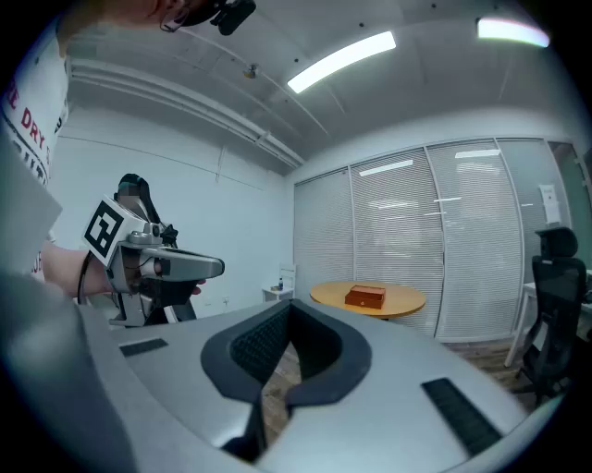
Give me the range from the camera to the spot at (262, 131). Depth: 1.783 m.
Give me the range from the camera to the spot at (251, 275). Depth: 2.121 m.
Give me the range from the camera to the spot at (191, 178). Depth: 1.539 m.
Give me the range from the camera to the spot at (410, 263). Depth: 1.345 m.
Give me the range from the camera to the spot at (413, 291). Depth: 0.952 m.
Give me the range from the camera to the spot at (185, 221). Depth: 1.479 m.
